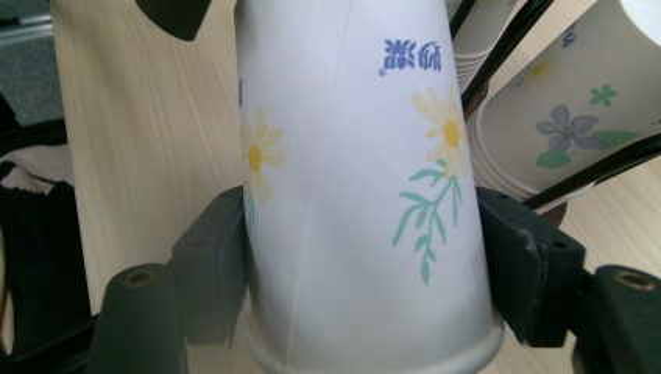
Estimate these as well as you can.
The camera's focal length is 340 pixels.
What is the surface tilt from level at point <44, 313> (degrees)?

17

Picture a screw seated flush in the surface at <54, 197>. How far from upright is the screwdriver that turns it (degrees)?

37

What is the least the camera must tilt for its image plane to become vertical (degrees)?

65

